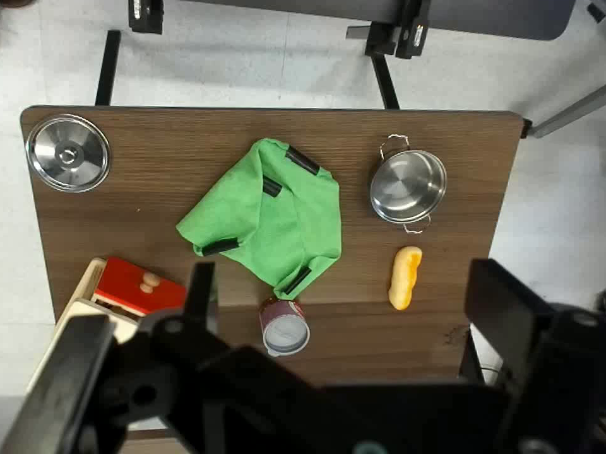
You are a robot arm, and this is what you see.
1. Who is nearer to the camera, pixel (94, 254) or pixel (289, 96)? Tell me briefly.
Pixel (94, 254).
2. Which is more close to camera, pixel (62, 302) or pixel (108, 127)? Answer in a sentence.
Pixel (108, 127) is closer to the camera.
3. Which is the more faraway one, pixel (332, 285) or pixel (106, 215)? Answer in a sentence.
The farther one is pixel (332, 285).
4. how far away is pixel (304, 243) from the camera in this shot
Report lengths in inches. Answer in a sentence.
It's 25.0 inches away.
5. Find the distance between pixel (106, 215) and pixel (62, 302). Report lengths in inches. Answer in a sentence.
I'd say 6.0 inches.
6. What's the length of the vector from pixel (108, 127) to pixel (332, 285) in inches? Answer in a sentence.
My estimate is 14.7 inches.
